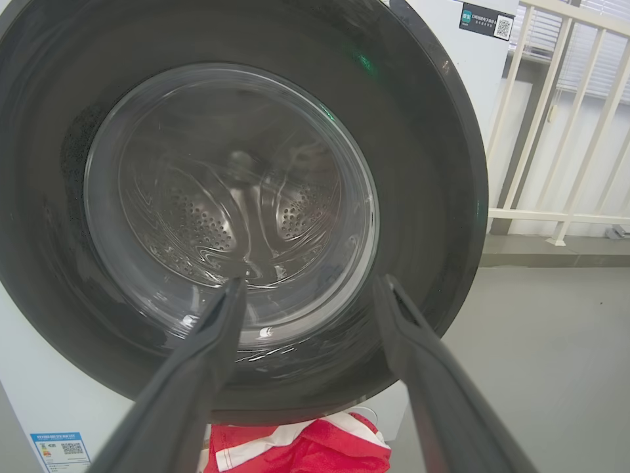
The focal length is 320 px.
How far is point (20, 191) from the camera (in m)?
0.288
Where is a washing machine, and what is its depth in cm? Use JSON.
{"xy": [167, 145], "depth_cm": 34.9}
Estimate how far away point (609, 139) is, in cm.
152.4
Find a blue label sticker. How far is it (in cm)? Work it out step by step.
Position in the image: (60, 445)
Edge pixels: (38, 452), (86, 452)
Size in the image = 86 - 38 = 48 px
True size ≈ 7.1 cm
Depth = focal length · true size / size in the image = 320 · 7.1 / 48 = 47.3 cm
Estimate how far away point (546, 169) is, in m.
1.596
